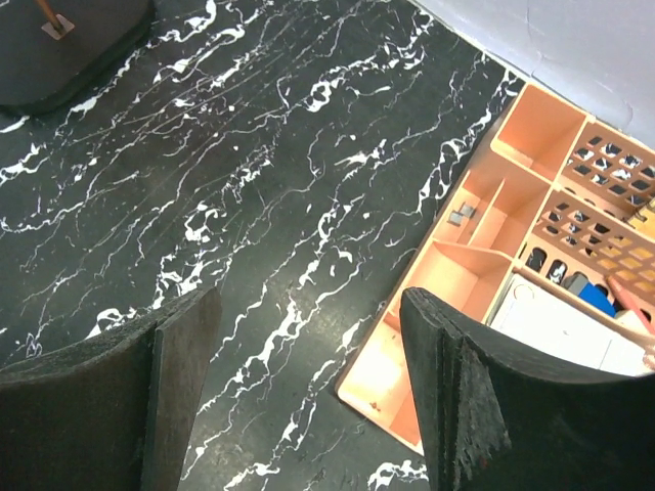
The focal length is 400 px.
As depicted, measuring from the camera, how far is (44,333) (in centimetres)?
36.7

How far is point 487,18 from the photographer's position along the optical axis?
18.51 inches

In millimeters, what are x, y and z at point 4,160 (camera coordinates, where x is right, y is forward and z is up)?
(-332, 408, 91)

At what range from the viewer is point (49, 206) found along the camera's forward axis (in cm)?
39.8

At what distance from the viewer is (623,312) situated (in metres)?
0.390

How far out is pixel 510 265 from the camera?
31.7cm

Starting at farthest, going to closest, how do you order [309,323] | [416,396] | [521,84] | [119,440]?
[521,84]
[309,323]
[416,396]
[119,440]

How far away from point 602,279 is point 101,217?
1.672 feet

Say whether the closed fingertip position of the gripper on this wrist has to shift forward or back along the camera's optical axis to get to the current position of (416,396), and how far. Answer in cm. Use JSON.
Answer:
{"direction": "back", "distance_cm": 2.1}

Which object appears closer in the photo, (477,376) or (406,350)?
(477,376)

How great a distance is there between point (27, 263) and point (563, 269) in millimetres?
531

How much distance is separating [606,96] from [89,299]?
0.597 metres

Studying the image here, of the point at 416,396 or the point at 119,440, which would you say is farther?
the point at 416,396

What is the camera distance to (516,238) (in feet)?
1.121

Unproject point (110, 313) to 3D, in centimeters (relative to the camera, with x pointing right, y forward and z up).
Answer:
(-20.5, 37.5, -6.0)

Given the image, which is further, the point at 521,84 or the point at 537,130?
the point at 521,84

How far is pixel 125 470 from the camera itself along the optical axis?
8.0cm

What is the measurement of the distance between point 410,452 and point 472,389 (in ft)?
1.049

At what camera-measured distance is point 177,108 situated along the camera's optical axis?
1.426 feet

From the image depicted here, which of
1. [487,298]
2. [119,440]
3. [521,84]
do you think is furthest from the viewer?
[521,84]

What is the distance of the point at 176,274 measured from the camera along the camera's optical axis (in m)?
0.388

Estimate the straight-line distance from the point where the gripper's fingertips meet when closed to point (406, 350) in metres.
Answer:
0.041

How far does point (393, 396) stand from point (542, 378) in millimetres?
329

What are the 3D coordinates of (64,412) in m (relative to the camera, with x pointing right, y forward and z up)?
(-0.040, 0.061, -0.025)

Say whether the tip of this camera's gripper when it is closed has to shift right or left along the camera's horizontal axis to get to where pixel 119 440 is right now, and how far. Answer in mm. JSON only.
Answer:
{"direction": "left", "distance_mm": 33}

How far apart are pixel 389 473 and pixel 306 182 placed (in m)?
0.287

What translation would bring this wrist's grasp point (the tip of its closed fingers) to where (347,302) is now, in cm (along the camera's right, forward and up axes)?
(2.7, 24.2, -3.5)
